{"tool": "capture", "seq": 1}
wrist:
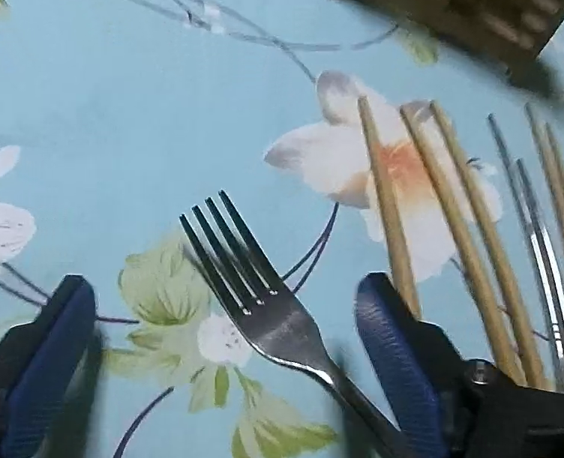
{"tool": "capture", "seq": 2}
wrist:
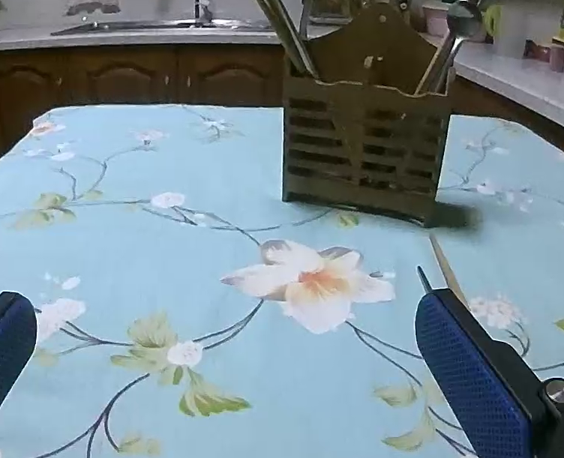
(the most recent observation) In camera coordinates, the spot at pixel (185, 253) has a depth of 0.342 metres.
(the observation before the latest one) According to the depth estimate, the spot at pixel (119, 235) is 0.152 metres from the camera.
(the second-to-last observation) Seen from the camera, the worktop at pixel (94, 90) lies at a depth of 0.177 metres.
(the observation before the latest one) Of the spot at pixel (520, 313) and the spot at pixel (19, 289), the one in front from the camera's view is the spot at pixel (19, 289).
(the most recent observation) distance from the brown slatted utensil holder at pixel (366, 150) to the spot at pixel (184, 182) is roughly 0.183 metres
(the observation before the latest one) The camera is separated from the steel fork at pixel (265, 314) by 0.155 metres.
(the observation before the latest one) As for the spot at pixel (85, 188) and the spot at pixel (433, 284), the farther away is the spot at pixel (433, 284).
